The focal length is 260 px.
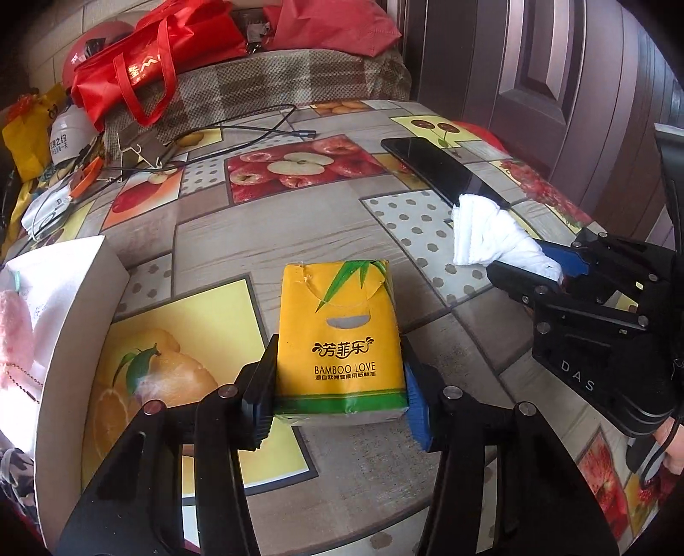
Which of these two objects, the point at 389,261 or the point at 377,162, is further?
the point at 377,162

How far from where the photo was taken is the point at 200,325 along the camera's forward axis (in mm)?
136

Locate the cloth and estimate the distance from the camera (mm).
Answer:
[492,235], 145 mm

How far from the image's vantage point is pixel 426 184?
0.797 ft

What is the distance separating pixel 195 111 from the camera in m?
0.412

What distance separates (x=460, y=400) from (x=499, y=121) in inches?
28.97

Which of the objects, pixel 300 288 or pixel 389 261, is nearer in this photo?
pixel 300 288

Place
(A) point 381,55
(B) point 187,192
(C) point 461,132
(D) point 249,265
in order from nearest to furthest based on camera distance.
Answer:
(D) point 249,265 → (B) point 187,192 → (C) point 461,132 → (A) point 381,55

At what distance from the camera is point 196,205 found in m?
0.213

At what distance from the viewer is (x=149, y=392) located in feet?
0.349

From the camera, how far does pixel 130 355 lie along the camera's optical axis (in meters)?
0.118

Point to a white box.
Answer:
(77,308)

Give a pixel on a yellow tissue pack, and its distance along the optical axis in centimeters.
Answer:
[340, 342], 9.9 centimeters

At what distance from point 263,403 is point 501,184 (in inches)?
12.66

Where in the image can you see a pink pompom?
(15, 329)

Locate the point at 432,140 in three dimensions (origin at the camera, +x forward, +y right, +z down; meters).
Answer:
(0.327, 0.136, -0.203)

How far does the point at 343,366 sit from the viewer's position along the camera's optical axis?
3.69 inches

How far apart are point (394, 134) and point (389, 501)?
0.393m

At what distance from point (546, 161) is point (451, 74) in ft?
1.113

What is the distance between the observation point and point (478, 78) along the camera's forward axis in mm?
488

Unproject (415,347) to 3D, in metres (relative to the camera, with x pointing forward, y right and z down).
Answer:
(0.133, 0.041, 0.035)
